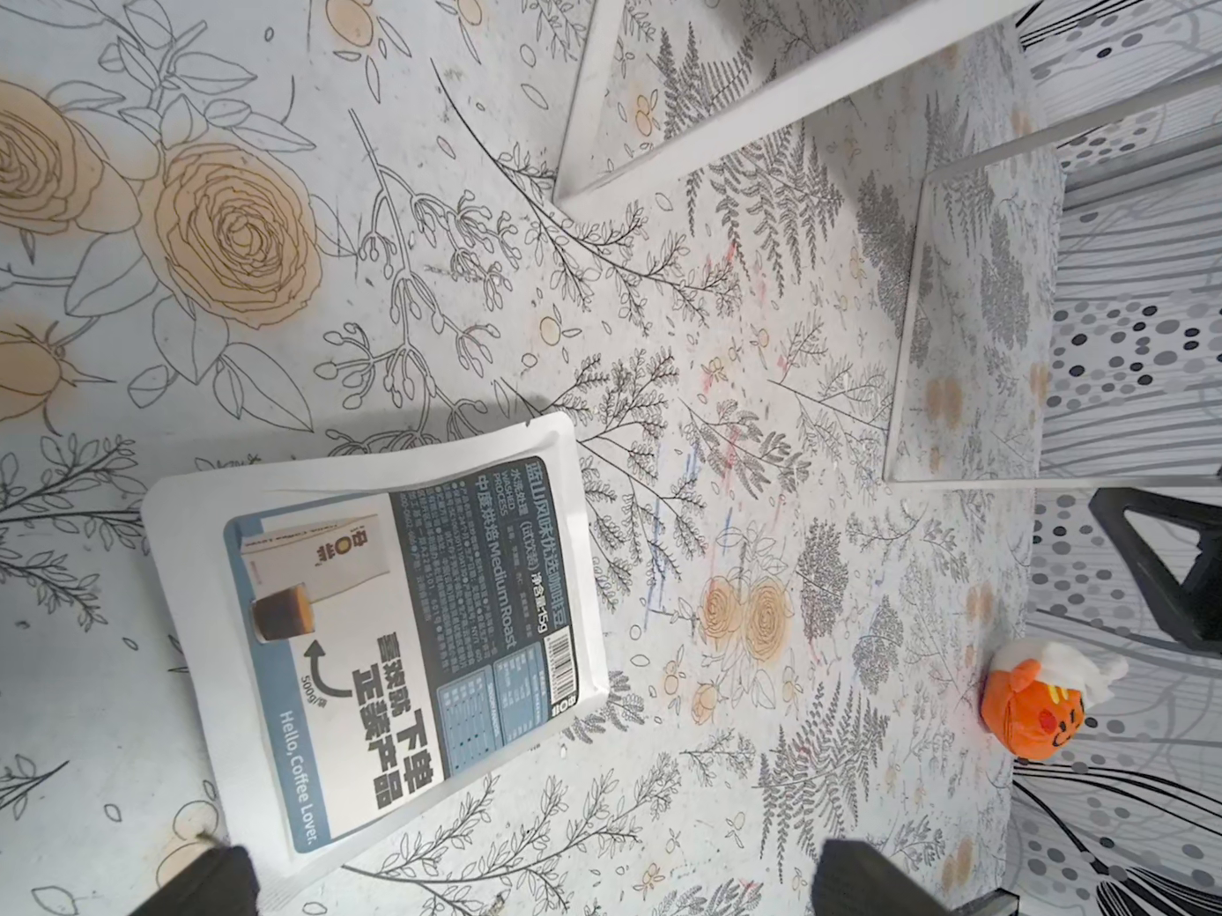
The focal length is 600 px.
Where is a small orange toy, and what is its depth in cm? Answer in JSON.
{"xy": [1047, 680], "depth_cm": 48.0}
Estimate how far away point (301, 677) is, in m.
0.145
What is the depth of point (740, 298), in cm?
27.2
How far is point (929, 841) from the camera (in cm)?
45.0
